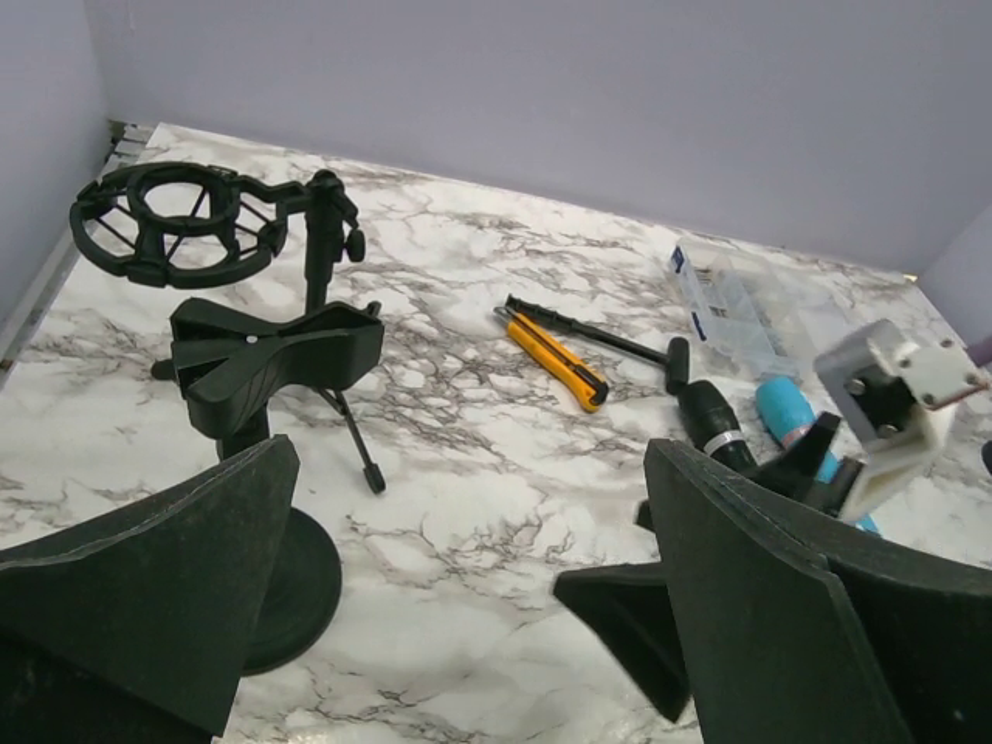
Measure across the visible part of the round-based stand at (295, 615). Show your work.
True span ≈ 8.6 cm
Edges: (281, 664), (322, 529)
Apparent span = sqrt((322 - 281)^2 + (664 - 529)^2) = 141 px
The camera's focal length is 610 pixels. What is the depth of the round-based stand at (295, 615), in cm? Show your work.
Distance from the camera = focal length * true span / apparent span = 610 * 8.6 / 141 = 37.2 cm
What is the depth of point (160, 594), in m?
0.089
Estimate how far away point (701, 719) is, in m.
0.112
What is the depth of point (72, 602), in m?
0.071
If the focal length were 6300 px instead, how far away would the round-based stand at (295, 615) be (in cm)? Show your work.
Distance from the camera = focal length * true span / apparent span = 6300 * 8.6 / 141 = 384.3 cm
